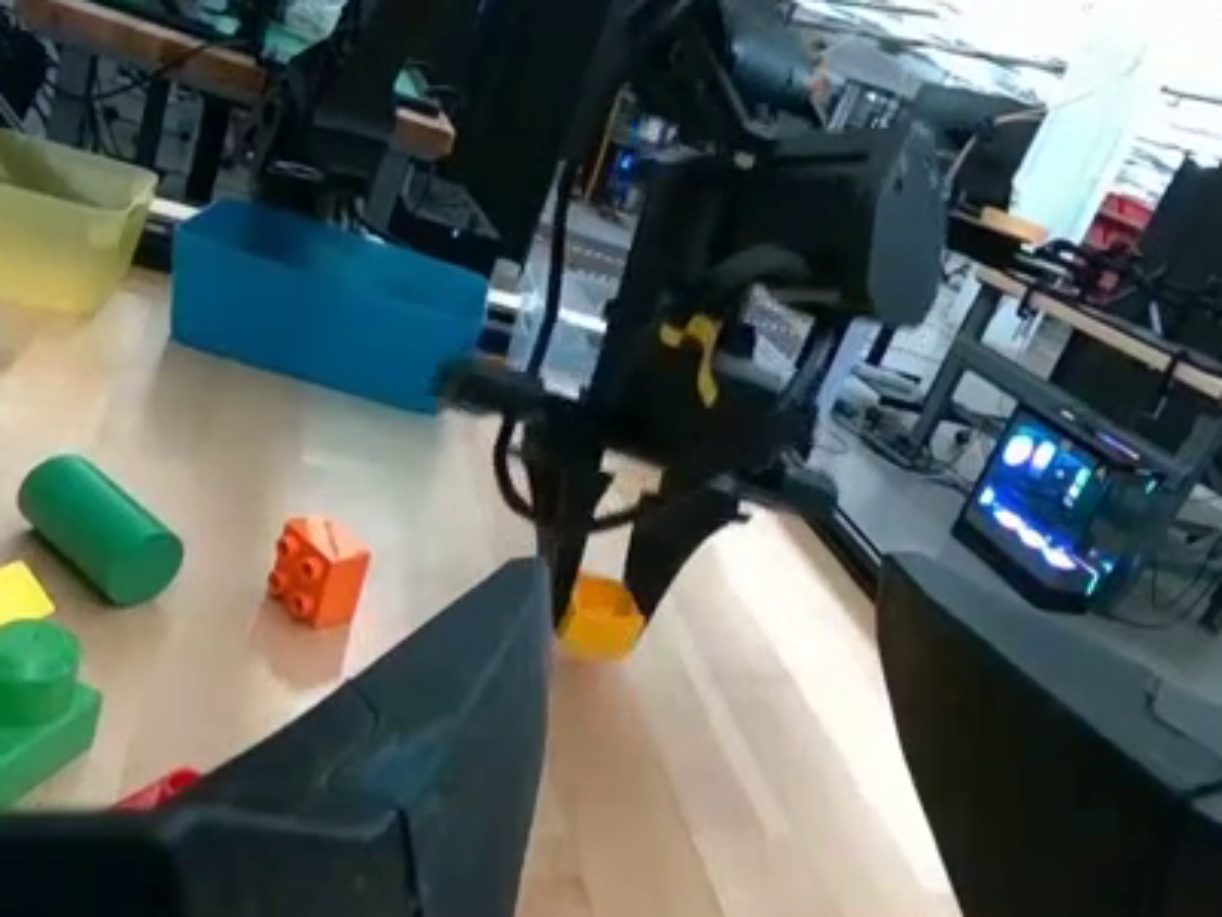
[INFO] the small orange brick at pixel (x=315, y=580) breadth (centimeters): 3
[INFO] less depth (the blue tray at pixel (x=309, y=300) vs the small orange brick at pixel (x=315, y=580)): small orange brick
